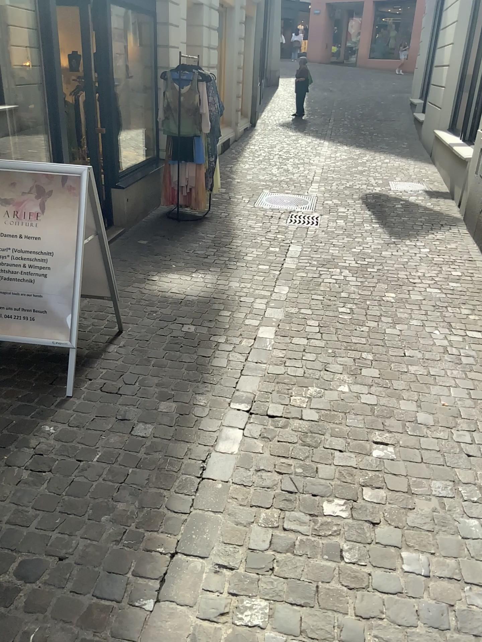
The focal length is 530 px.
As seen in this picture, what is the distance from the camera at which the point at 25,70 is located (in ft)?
12.6

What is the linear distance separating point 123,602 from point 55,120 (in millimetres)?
3628

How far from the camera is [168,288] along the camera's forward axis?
165 inches

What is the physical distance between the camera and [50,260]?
106 inches

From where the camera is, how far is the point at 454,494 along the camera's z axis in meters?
2.19

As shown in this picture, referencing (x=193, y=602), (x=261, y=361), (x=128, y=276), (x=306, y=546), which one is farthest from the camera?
(x=128, y=276)

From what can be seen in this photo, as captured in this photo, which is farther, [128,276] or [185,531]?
[128,276]

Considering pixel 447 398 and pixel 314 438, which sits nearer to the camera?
pixel 314 438

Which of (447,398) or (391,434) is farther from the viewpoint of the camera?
(447,398)

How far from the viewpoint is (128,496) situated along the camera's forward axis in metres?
2.11

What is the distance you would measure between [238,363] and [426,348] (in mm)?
1254

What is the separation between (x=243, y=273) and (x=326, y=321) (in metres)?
1.09

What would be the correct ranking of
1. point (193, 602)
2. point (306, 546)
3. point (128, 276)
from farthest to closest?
point (128, 276) → point (306, 546) → point (193, 602)

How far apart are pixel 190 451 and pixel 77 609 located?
2.79 feet

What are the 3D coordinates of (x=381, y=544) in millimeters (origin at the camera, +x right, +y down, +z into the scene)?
(515, 838, 1938)

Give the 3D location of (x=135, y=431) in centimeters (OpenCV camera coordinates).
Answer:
(-49, 55, 251)

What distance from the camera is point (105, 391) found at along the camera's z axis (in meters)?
2.81

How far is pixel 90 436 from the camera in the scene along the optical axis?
2443 mm

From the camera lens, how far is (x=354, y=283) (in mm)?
4484

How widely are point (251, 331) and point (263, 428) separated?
1100 millimetres

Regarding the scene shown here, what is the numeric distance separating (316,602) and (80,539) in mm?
843

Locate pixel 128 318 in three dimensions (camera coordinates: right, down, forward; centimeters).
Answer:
(-77, 3, 365)

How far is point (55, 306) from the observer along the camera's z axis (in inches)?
107
